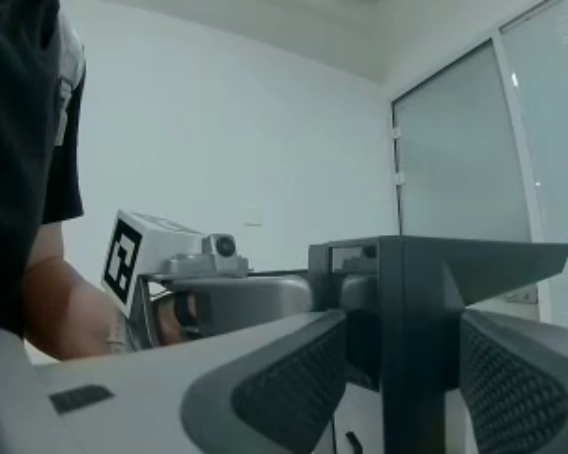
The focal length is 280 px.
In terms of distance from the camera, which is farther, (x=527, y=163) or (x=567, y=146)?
(x=527, y=163)

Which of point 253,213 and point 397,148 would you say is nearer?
point 253,213

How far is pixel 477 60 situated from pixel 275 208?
135.6 centimetres

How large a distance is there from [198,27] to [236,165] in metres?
0.898

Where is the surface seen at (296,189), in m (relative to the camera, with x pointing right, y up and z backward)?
(0.062, 0.202, -1.583)

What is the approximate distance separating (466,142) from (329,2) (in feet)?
5.173

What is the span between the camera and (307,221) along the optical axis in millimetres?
1581

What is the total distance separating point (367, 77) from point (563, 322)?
1.895 metres

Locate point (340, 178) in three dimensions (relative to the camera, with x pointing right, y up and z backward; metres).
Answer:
(0.327, 0.284, -1.652)

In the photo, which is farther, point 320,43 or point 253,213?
point 320,43

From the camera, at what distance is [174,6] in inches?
59.14

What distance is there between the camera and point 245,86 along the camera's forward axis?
1565 millimetres

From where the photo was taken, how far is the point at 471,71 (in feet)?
3.620

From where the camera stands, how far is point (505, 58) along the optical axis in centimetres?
88.4

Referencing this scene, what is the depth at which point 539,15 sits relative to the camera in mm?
675

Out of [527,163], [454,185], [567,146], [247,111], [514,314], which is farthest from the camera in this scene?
[247,111]

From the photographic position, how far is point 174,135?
1459mm

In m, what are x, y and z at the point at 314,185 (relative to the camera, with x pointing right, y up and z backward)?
(0.167, 0.229, -1.609)

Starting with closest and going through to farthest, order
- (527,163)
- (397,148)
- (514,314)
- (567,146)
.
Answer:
(567,146) → (527,163) → (514,314) → (397,148)

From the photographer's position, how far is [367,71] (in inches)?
69.98

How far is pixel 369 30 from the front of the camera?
1834mm

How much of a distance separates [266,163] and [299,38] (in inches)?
36.40

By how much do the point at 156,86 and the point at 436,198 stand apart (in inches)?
64.91
